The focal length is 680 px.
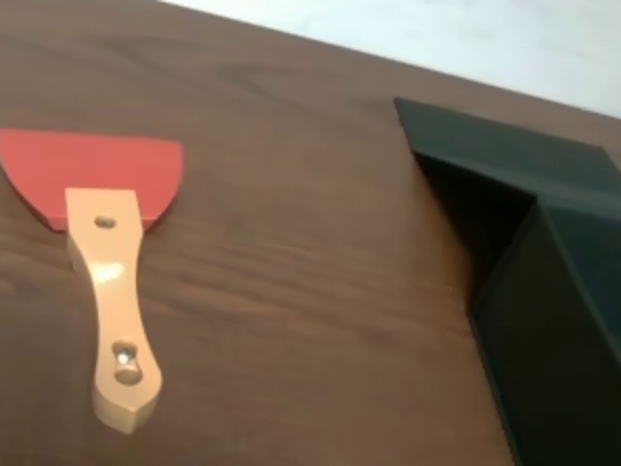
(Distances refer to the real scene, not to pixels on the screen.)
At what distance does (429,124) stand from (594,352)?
0.297m

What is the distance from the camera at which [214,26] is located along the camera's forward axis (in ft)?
1.799

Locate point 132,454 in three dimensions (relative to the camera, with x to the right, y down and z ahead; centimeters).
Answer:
(-6.6, 8.2, 25.3)

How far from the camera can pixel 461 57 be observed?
599 millimetres

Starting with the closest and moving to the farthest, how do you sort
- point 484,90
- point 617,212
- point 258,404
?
point 258,404 < point 617,212 < point 484,90

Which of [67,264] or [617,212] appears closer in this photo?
[67,264]

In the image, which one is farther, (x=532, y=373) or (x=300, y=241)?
(x=300, y=241)

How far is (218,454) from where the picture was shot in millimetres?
263

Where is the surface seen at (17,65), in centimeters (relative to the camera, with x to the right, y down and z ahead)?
(-18.5, -10.6, 42.8)

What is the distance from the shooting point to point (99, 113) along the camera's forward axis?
414 mm

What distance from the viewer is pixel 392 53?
0.594m

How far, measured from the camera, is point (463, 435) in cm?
30.5

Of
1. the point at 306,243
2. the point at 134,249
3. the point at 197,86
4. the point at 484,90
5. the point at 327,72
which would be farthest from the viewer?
the point at 484,90

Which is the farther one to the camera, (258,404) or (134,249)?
(134,249)

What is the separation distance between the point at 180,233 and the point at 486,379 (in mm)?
171

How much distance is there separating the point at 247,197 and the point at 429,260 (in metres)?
0.112

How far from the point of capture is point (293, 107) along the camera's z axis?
1.599 feet

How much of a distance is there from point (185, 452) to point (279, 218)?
15.9 cm

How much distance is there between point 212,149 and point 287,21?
20.3cm

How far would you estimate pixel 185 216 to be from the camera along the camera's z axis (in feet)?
1.199

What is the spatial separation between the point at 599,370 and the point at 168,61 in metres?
0.359

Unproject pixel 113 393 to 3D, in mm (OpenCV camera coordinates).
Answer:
(-73, 60, 253)

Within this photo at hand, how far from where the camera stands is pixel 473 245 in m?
0.421
